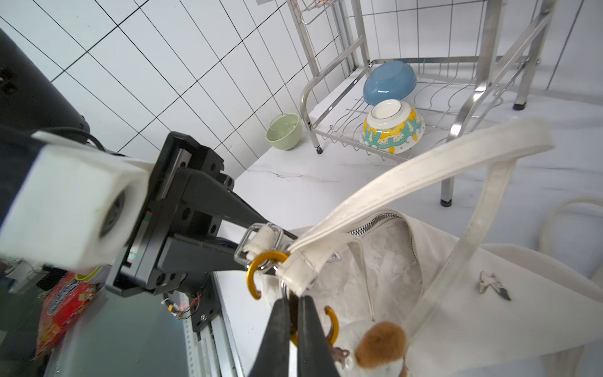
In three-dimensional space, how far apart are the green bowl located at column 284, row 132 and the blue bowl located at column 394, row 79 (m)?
0.323 meters
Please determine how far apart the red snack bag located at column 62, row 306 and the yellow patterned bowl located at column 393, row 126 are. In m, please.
1.048 meters
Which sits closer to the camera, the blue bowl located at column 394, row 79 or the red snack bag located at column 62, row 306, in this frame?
The blue bowl
